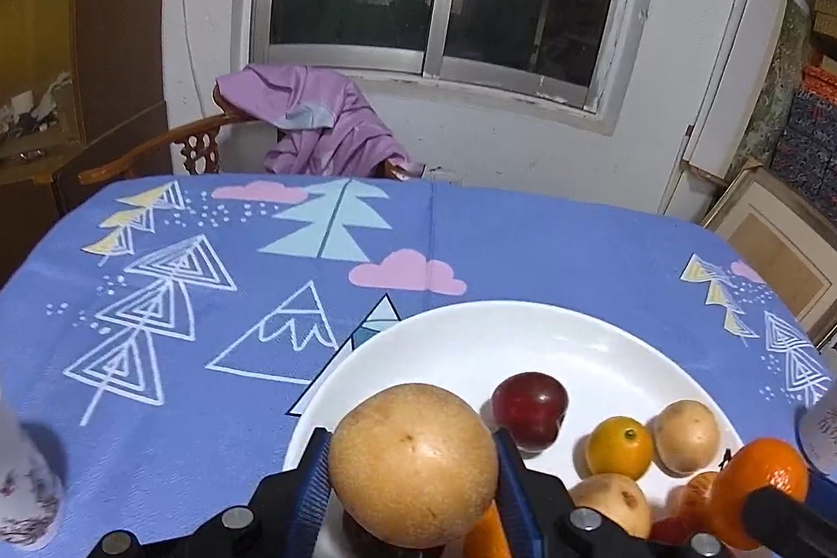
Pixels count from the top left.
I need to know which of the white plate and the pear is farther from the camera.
Farther: the white plate
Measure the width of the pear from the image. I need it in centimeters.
Approximately 4.3 centimeters.
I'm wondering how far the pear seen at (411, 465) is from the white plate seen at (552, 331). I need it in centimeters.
Best guess: 18.4 centimeters.
